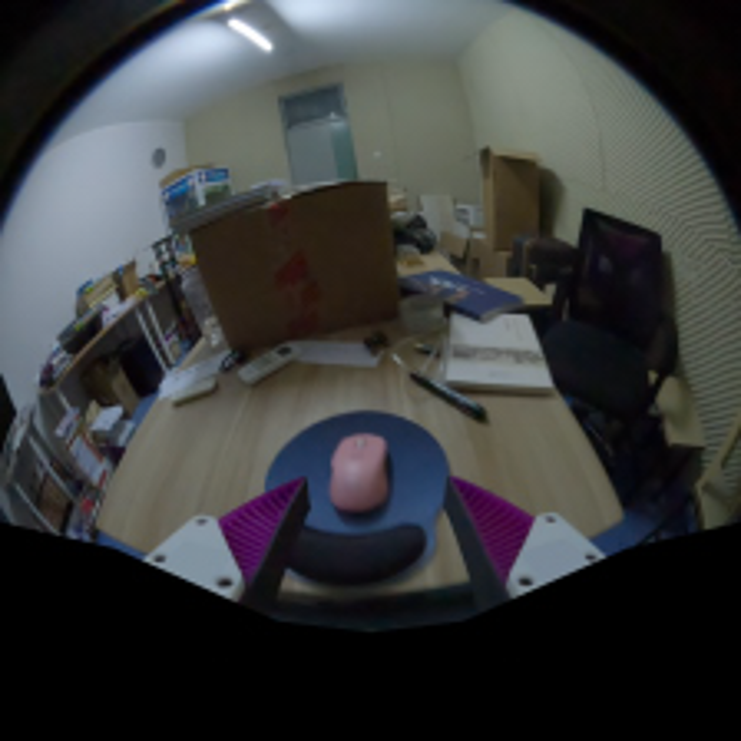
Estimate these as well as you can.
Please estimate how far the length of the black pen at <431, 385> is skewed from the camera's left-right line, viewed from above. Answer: 51 degrees
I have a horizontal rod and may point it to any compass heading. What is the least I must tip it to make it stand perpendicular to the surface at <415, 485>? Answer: 90 degrees
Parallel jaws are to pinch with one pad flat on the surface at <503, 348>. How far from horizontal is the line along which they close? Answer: 89 degrees
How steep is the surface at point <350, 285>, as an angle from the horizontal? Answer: 89 degrees
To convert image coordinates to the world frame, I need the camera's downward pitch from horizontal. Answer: 36 degrees
